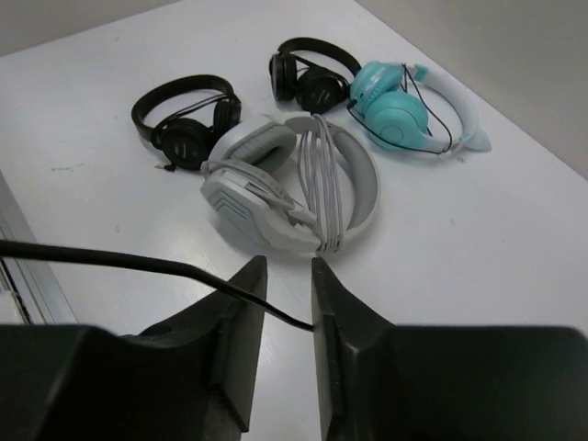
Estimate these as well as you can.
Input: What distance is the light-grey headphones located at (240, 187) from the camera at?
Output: 37.9 centimeters.
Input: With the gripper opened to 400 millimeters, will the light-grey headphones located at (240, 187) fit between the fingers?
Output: Yes.
